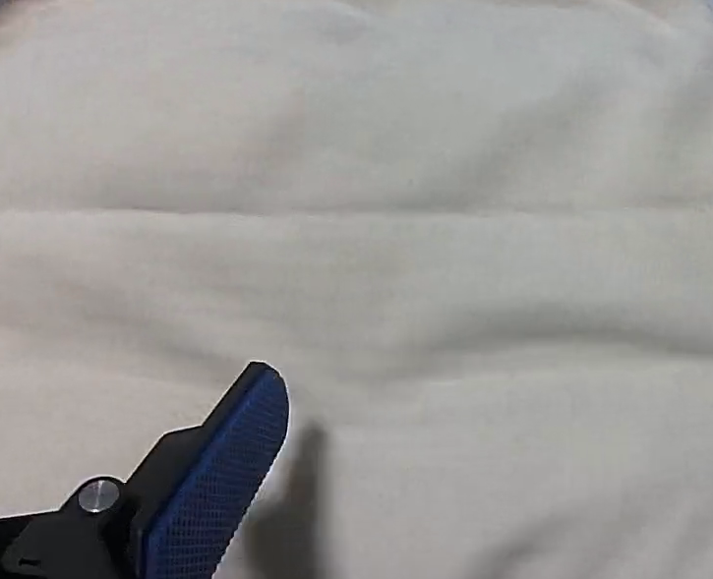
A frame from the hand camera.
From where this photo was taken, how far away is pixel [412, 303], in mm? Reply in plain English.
Looking through the camera, pixel [412, 303] is about 139 millimetres away.
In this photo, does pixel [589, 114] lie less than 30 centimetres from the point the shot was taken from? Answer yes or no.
yes
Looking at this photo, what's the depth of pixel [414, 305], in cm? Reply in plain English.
Relative to the camera, pixel [414, 305] sits at a depth of 13.9 centimetres.
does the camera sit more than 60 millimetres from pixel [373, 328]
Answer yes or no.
yes
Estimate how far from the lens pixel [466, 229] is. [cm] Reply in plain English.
Measured from the camera, pixel [466, 229] is 14.5 centimetres away.
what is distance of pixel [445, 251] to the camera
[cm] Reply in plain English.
Pixel [445, 251] sits 14.3 centimetres from the camera.
